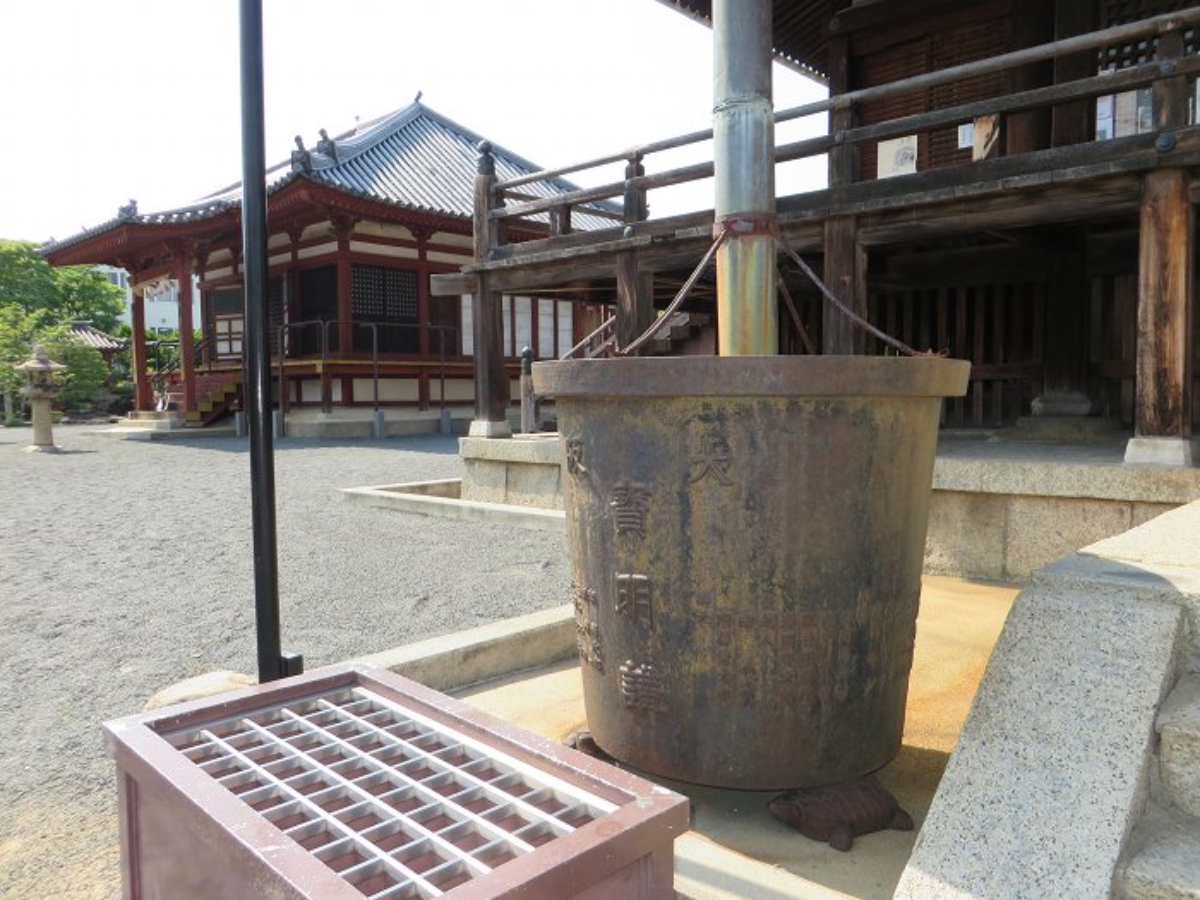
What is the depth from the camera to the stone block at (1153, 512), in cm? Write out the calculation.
Opposite edges: (1126, 529), (1177, 507)
Actual span parallel to the image plane: about 30.2 cm
Span in the image = sqrt((1177 - 1126)^2 + (529 - 507)^2) = 56 px
Focal length: about 840 px
Distance = focal length * actual span / span in the image = 840 * 30.2 / 56 = 453.0 cm
